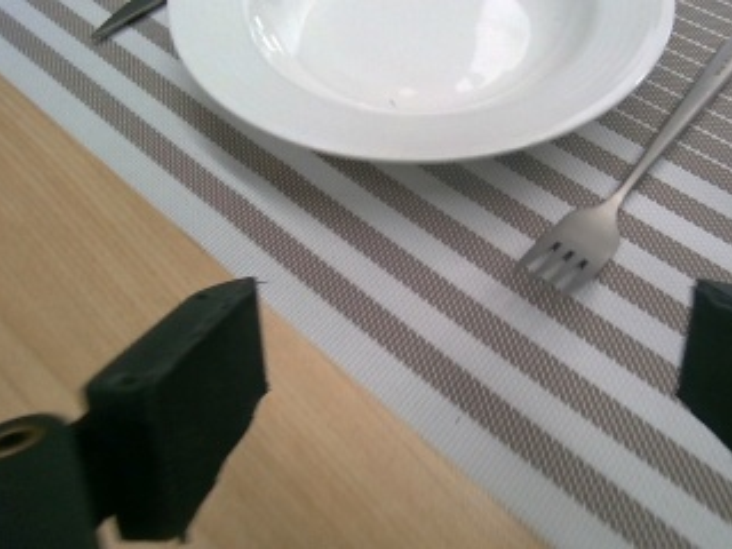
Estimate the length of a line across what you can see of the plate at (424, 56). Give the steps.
Actual size ≈ 16.3 cm
Opposite edges: (195, 81), (641, 81)
Size in pixels = 641 - 195 = 446 px
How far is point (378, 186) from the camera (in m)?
0.20
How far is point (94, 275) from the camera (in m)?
0.19
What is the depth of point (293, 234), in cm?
19.3
